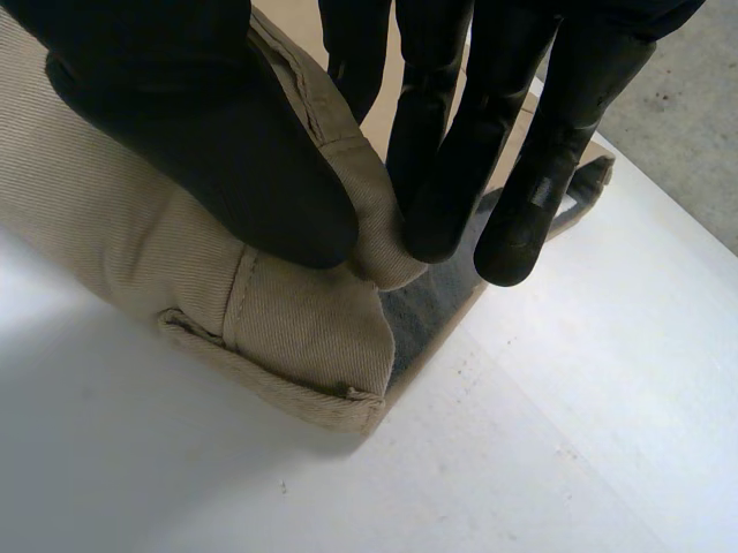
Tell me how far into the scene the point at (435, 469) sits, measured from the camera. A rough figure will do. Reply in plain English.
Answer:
Maybe 135 mm.
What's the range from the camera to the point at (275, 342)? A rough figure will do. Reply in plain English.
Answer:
Estimated at 118 mm.
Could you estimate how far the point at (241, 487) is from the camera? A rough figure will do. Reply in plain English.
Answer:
Roughly 109 mm from the viewpoint.
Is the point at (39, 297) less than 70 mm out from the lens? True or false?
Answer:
false
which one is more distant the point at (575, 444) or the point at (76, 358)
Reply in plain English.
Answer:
The point at (575, 444) is further away.
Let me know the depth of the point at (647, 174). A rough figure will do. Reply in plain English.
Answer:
Depth: 592 mm.
